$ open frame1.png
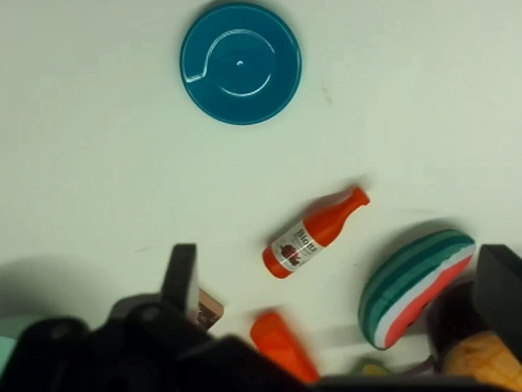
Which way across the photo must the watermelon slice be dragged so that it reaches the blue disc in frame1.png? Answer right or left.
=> left
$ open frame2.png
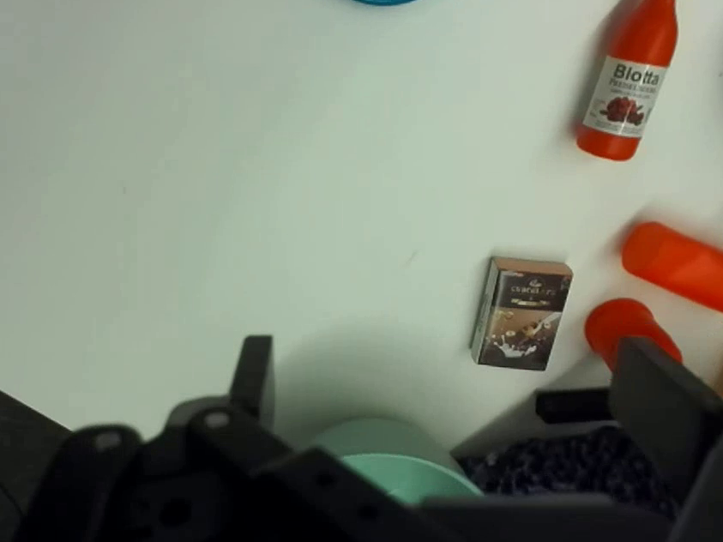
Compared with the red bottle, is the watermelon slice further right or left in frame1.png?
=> right
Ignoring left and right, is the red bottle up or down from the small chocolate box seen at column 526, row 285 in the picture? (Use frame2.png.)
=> up
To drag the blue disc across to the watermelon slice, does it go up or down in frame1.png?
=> down
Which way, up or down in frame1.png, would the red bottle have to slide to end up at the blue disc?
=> up
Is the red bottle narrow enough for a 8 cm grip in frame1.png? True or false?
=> true
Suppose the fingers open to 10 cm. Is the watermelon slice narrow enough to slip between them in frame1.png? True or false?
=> true
